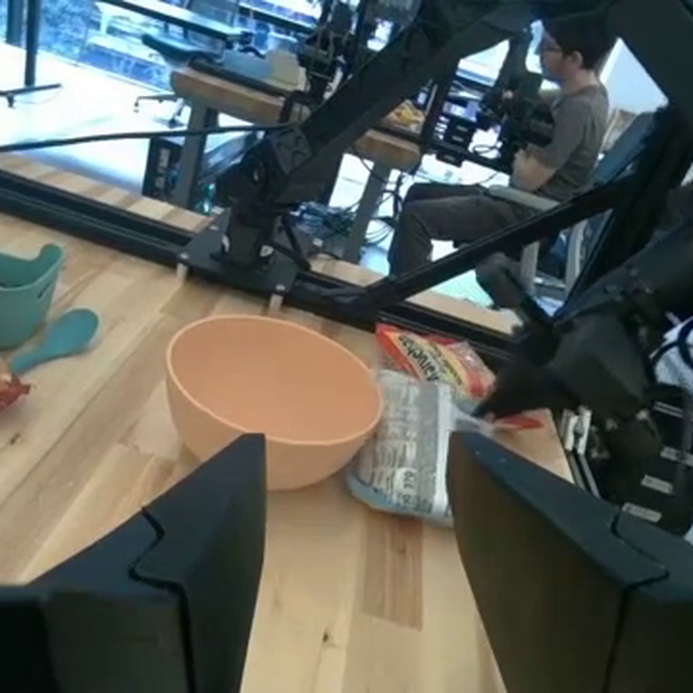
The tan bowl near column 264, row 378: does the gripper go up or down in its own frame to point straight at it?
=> down
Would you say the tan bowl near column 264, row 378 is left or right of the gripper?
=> left
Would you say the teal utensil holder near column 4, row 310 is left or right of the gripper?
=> left
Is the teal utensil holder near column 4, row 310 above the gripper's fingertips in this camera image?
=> yes
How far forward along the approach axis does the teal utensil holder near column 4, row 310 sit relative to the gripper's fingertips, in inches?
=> about 13.7 in
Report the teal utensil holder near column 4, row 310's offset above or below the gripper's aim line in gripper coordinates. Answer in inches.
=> down: 2.9 in
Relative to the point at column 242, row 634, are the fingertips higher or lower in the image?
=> higher
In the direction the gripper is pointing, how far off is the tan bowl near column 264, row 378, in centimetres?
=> about 35.0 cm
